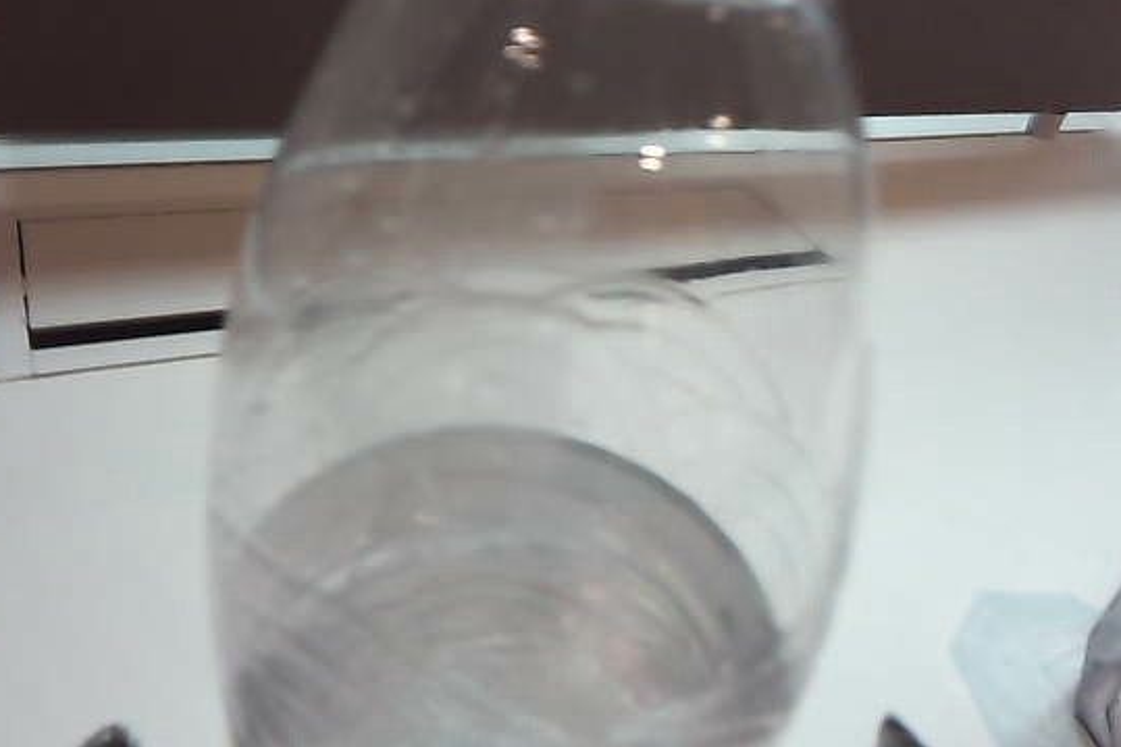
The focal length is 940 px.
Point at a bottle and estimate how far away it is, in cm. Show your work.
Position in the image: (537, 425)
Endpoints: (223, 366), (857, 396)
Apparent size = √((857 − 223)² + (396 − 366)²) = 635 px
True size ≈ 24.9 cm
Distance = focal length × true size ÷ apparent size = 940 × 24.9 ÷ 635 = 36.9 cm
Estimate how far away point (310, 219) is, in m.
0.41
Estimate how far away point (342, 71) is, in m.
0.45
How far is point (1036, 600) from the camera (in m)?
0.32
